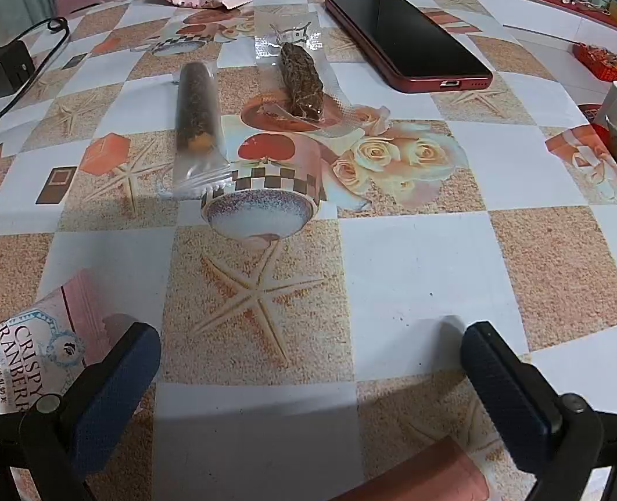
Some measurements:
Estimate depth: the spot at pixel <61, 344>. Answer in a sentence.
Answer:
In this image, the depth of the spot at pixel <61, 344> is roughly 10 centimeters.
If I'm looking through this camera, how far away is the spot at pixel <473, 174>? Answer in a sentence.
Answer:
The camera sees the spot at pixel <473, 174> at a depth of 15 centimeters.
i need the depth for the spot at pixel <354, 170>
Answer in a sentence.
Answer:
The spot at pixel <354, 170> sits 15 centimeters from the camera.
